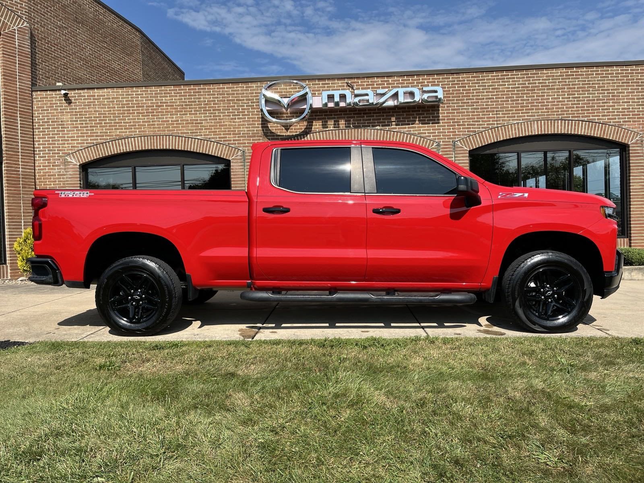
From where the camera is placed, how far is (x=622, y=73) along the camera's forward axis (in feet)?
33.0

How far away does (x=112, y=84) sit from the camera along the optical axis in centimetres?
1055

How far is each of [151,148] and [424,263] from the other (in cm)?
837

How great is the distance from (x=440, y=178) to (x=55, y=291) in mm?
7708

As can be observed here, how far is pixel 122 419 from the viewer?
2635 millimetres

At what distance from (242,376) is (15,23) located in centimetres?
1161

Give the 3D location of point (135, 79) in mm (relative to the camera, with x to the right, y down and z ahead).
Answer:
(-6862, -5957, 15875)

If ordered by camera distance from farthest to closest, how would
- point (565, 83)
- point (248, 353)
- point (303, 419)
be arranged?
point (565, 83), point (248, 353), point (303, 419)

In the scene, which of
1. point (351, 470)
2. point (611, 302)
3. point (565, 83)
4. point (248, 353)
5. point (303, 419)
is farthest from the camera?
point (565, 83)

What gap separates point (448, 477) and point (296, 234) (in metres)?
2.87

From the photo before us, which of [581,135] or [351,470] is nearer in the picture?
[351,470]

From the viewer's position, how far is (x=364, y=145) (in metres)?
4.71

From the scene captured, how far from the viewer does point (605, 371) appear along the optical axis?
11.1 ft

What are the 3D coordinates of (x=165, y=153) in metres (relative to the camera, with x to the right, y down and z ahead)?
(-3.90, -2.19, 10.73)

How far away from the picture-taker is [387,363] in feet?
11.9

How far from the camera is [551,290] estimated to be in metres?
4.63

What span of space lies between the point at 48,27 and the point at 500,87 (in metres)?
11.7

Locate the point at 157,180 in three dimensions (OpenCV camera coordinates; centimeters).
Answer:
(-410, -152, 1076)

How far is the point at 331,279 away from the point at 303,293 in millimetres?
340

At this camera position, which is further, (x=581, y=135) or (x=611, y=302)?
(x=581, y=135)

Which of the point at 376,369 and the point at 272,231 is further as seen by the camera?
the point at 272,231

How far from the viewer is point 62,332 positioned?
16.3 ft

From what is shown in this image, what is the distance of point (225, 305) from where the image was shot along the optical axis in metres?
6.46
